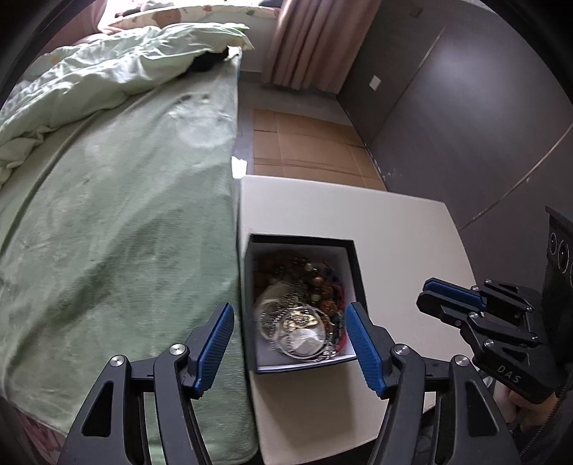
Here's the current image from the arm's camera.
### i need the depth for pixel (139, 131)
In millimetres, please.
285 millimetres

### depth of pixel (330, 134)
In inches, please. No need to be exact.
46 inches

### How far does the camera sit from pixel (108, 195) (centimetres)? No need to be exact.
22 centimetres

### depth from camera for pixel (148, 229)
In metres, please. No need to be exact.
0.22 metres

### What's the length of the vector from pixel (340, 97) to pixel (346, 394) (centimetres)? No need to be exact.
182 centimetres

